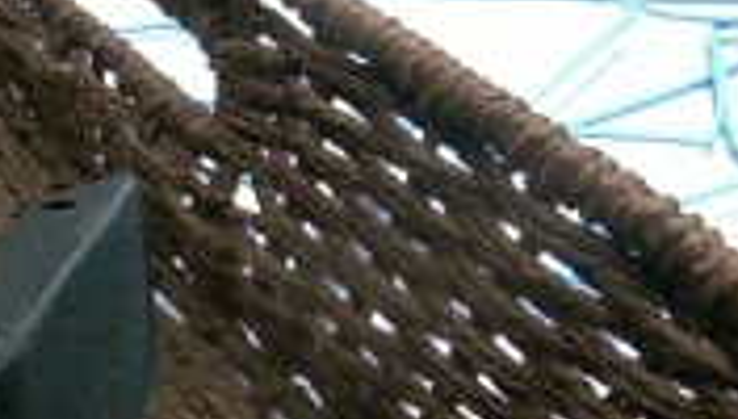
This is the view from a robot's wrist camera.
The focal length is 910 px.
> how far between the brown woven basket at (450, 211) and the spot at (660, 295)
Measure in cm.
Around 4.3 centimetres.
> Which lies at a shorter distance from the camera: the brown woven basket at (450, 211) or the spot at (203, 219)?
The brown woven basket at (450, 211) is in front.
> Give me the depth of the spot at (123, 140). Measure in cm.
Close to 24.2 centimetres.
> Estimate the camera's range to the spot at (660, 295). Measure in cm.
Its depth is about 14.2 centimetres.
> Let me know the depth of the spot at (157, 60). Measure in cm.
I'd say 34.5 centimetres.
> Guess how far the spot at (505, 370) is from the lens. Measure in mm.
169 millimetres, roughly.
